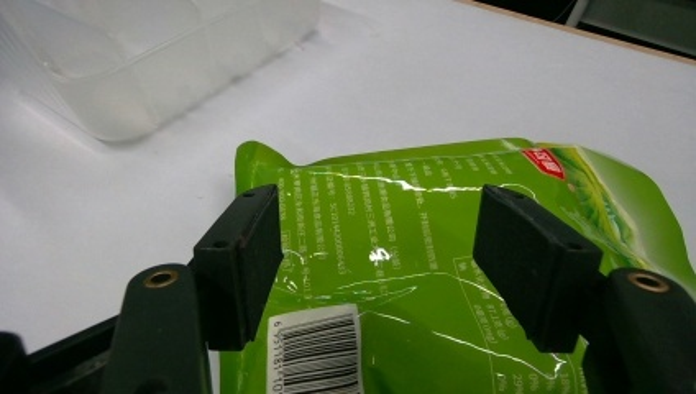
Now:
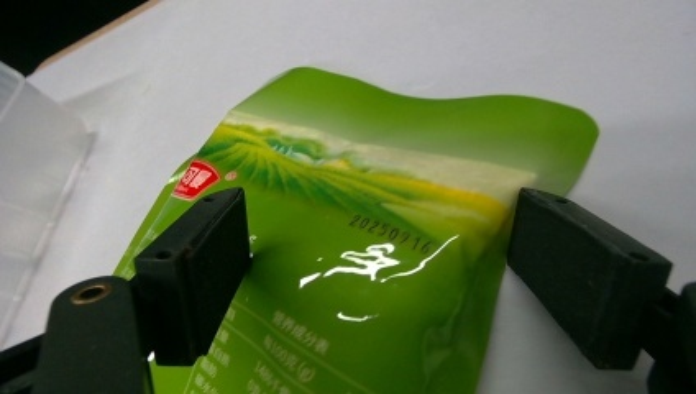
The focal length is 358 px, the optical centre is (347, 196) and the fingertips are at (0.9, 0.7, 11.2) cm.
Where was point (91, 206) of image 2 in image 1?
[300, 74]
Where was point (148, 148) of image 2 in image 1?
[367, 72]
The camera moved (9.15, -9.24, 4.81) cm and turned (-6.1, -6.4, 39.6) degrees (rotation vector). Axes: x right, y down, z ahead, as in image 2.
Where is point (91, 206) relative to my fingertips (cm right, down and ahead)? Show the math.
Match in image 1: (300, 74)
Lens distortion: small
With the camera's turn undone = (300, 74) rotated by (6.1, 6.4, -39.6) degrees = (256, 82)
Disparity in x = 256 - 91 = 165 px
Pixels from centre = 256 - 347 = -91 px
Depth = (focal length * move right - pixels from centre * move ahead) / disparity = (358 * 9.15 - (-91) * 4.81) / 165 = (3275.7 - (-437.71)) / 165 = 3713.41 / 165 = 22.5 cm
Right of the camera: about -16.3 cm
Down from the camera: about 0.6 cm
Offset = (right, down, depth) - fingertips = (-16.3, 0.6, 22.5) - (0.9, 0.7, 11.2) = (-17.2, -0.1, 11.3) cm
Would closing now pinch that exact spot? no
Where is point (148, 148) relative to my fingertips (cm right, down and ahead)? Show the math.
Match in image 1: (367, 72)
Lens distortion: small
With the camera's turn undone = (367, 72) rotated by (6.1, 6.4, -39.6) degrees = (305, 34)
Disparity in x = 305 - 148 = 157 px
Pixels from centre = 305 - 347 = -42 px
Depth = (focal length * move right - pixels from centre * move ahead) / disparity = (358 * 9.15 - (-42) * 4.81) / 157 = (3275.7 - (-202.02)) / 157 = 3477.72 / 157 = 22.2 cm
Right of the camera = (x - centre x) * depth / focal length = (148 - 347) * 22.2 / 358 = -12.3 cm
Down from the camera = (y - centre y) * depth / focal length = (148 - 196) * 22.2 / 358 = -3.0 cm
Offset = (right, down, depth) - fingertips = (-12.3, -3.0, 22.2) - (0.9, 0.7, 11.2) = (-13.2, -3.7, 11.0) cm
Would closing now pinch that exact spot? no
